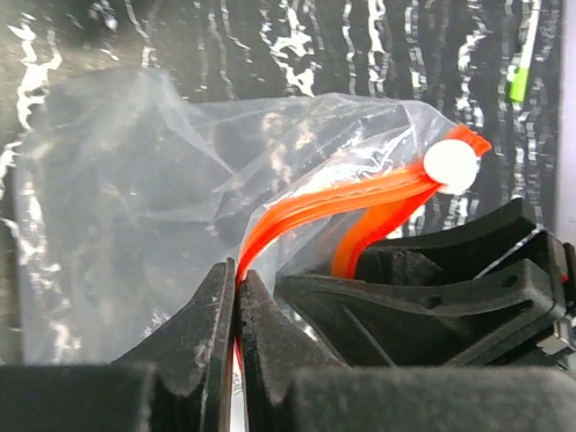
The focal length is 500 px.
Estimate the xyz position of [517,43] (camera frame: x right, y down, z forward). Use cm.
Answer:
(28.5, -21.6, 64.9)

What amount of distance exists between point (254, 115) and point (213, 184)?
6.7 cm

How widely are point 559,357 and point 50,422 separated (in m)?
0.211

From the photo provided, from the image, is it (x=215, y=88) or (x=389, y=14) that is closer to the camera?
(x=215, y=88)

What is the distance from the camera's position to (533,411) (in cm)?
3.4

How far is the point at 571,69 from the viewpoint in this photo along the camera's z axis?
0.747m

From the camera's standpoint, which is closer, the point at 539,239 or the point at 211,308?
the point at 211,308

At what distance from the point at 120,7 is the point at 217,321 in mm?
290

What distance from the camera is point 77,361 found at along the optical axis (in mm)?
333

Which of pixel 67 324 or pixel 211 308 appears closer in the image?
pixel 211 308

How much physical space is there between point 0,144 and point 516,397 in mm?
318

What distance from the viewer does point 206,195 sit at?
384 millimetres

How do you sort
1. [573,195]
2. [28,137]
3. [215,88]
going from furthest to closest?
[573,195], [215,88], [28,137]

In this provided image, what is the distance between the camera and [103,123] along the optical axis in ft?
1.067

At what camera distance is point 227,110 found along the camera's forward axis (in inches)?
15.25

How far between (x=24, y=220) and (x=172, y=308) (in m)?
0.127

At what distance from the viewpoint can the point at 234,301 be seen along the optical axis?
0.426 feet

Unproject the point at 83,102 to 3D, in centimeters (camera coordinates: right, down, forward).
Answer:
(-13.3, -7.4, 31.4)

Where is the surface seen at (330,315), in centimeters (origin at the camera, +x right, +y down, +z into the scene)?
(2.0, 4.9, 25.0)

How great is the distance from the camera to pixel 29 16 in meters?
0.287

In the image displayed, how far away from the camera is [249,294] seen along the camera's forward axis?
115 millimetres

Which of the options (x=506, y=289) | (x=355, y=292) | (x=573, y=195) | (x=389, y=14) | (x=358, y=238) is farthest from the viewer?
(x=573, y=195)
